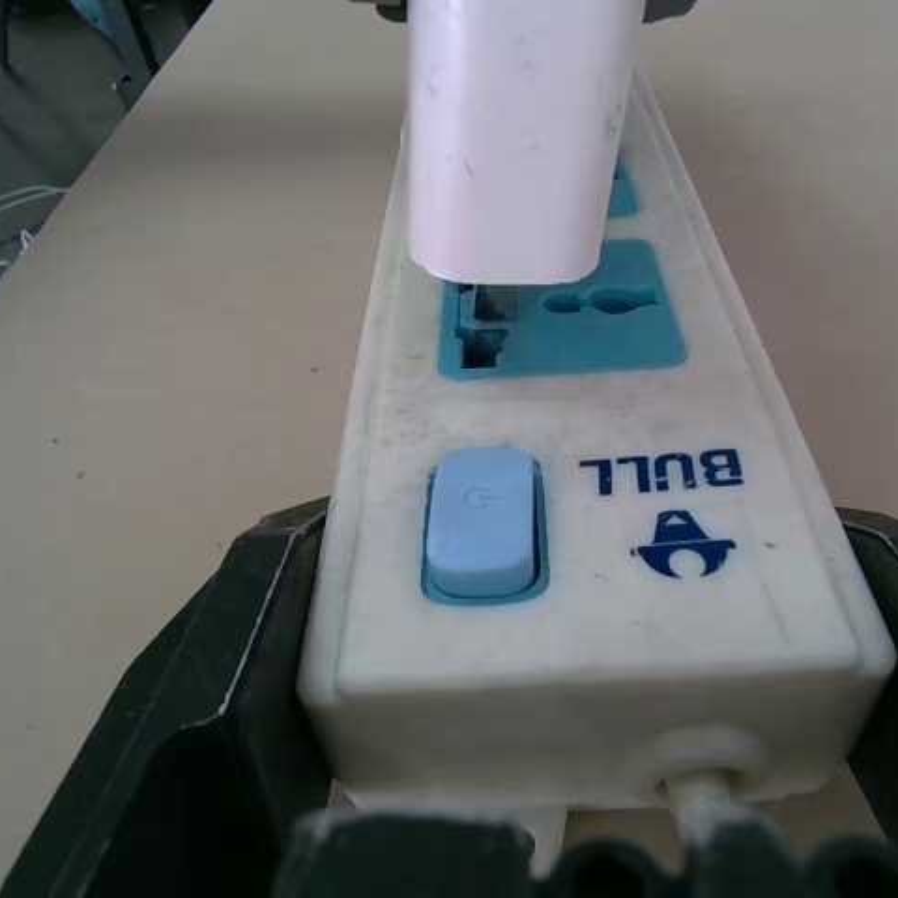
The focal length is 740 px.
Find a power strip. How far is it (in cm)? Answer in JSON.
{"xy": [579, 543], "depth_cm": 7.5}
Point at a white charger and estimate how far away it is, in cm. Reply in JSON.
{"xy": [515, 131], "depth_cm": 7.3}
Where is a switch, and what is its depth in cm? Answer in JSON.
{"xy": [481, 519], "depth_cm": 7.4}
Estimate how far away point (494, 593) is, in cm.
7.2
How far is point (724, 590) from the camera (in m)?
0.070
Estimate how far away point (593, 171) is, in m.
0.078
